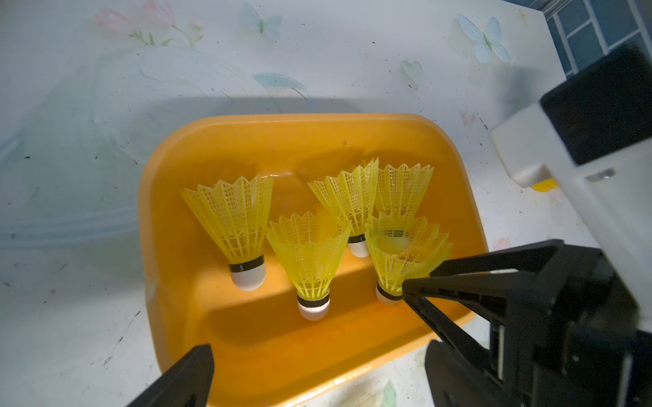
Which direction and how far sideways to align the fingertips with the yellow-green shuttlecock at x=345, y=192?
Maybe 2.1 centimetres to the right.
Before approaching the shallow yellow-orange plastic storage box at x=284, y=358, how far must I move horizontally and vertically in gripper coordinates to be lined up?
Move 2.6 centimetres to the left and 7.5 centimetres down.
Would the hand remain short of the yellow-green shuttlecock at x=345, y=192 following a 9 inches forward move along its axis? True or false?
false
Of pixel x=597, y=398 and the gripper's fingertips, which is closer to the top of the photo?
The gripper's fingertips are closer to the top edge than pixel x=597, y=398.
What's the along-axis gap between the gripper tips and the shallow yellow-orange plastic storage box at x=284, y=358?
Around 4.5 centimetres forward.
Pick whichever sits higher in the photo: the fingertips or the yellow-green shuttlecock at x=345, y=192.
The yellow-green shuttlecock at x=345, y=192 is higher in the photo.
